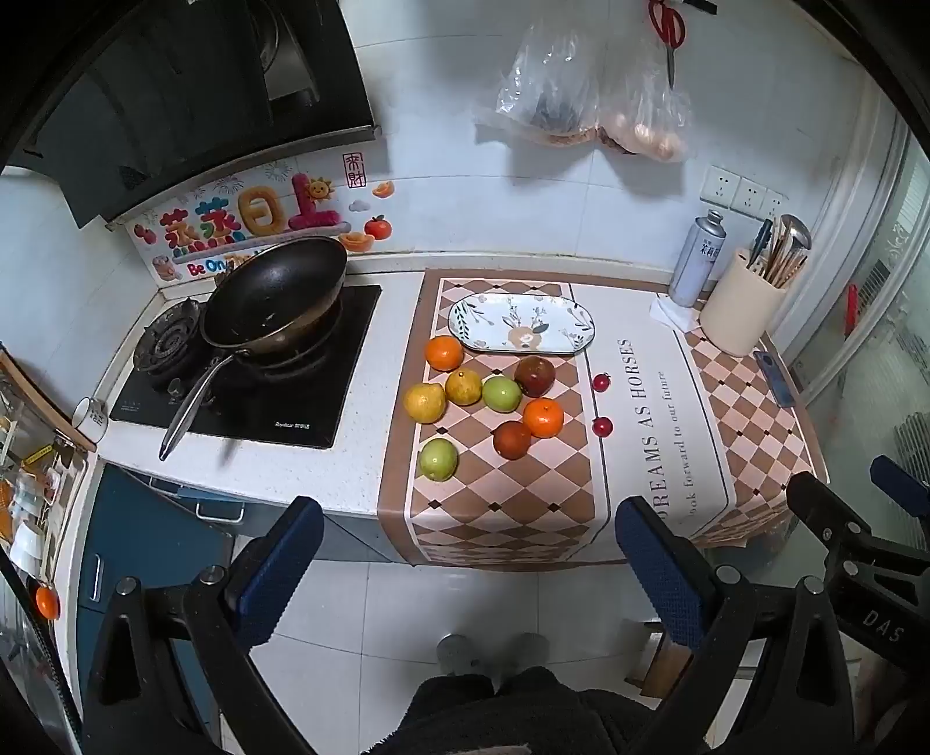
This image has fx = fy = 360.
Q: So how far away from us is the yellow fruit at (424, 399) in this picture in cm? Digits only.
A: 52.6
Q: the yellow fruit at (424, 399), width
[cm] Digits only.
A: 6.3
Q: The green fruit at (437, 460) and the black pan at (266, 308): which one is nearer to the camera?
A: green fruit
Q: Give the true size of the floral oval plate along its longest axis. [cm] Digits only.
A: 28.1
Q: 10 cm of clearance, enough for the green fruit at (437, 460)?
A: yes
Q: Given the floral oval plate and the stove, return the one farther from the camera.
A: floral oval plate
